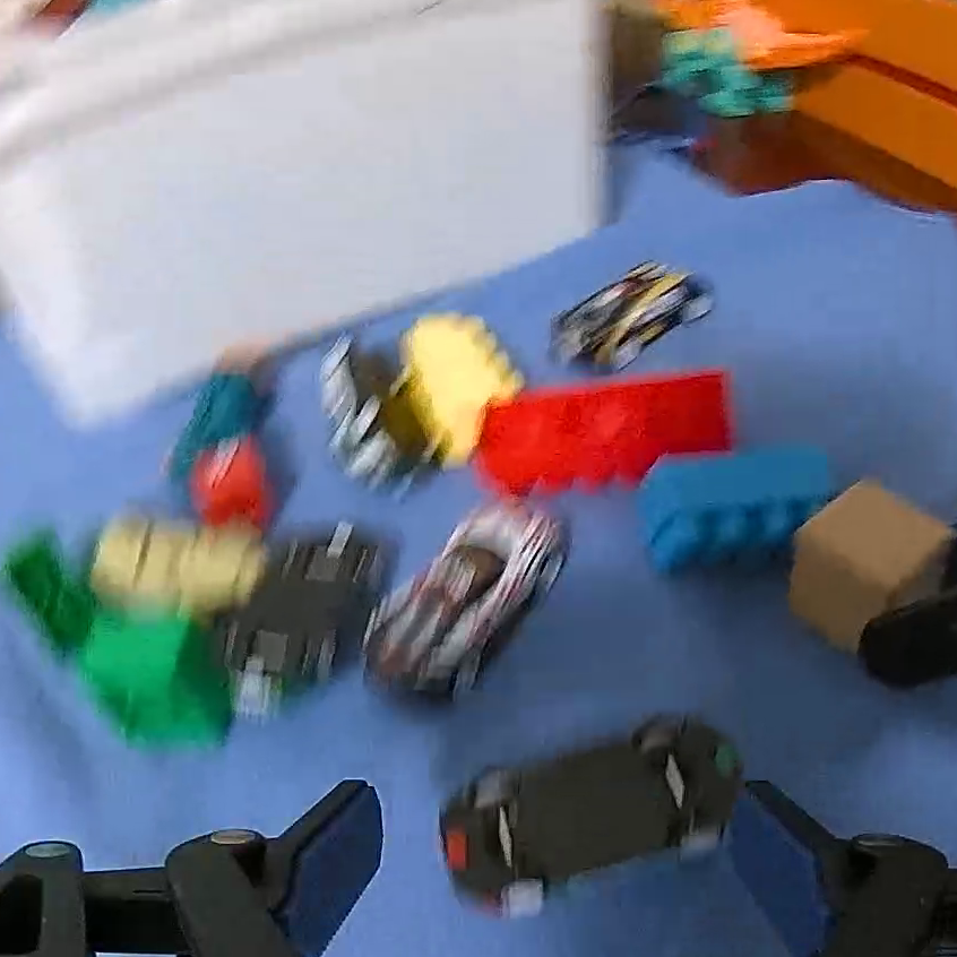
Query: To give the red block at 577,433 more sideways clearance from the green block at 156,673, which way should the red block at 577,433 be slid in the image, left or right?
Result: right
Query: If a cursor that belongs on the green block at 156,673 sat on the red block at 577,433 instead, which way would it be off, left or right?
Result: right
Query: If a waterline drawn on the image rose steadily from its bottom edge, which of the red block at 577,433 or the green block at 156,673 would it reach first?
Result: the green block
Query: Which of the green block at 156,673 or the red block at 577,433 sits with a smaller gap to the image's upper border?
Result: the red block
